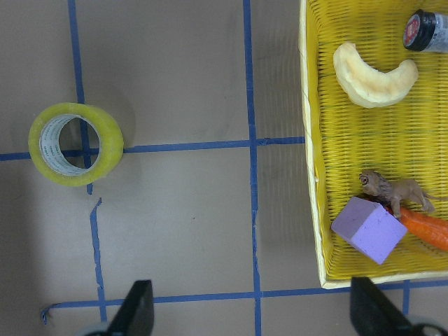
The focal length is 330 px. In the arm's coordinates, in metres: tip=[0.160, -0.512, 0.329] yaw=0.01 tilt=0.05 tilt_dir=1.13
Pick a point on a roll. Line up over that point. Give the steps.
Roll: at (53, 166)
Spot straight below the gripper: (231, 194)
Offset right in the image ≈ -0.237 m
Offset up in the image ≈ 0.051 m
Image right, in the arm's axes = (cos(yaw), sin(yaw)) = (cos(0.01), sin(0.01)) = (1.000, 0.010)
Image up, in the arm's axes = (-sin(yaw), cos(yaw)) = (-0.010, 1.000)
Move = offset right × image right + offset up × image up = -0.237 × (1.000, 0.010) + 0.051 × (-0.010, 1.000) = (-0.238, 0.049) m
Goal = tip + move = (0.160, -0.512) + (-0.238, 0.049) = (-0.078, -0.463) m
Distance to move = √((-0.238)² + 0.049²) = 0.243 m
Lined up to begin with (within 0.02 m)? 0.243 ≥ 0.02, so no
